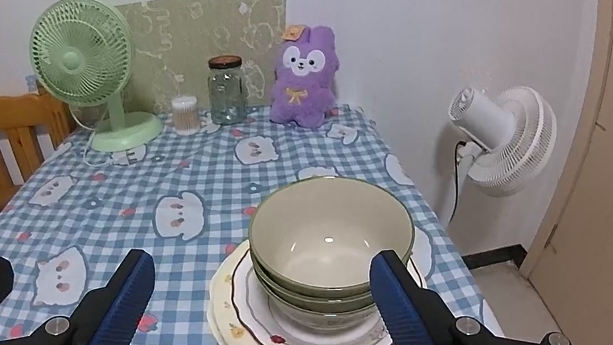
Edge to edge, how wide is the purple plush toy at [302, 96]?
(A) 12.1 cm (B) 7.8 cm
(A)
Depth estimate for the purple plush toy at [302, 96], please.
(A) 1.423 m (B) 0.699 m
(B)
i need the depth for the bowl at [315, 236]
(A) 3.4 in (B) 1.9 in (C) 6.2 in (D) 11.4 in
(D)
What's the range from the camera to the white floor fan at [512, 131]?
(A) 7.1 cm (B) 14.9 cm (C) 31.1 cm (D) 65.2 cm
(D)
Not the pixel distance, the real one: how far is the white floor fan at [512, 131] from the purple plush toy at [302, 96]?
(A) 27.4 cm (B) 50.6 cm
(B)
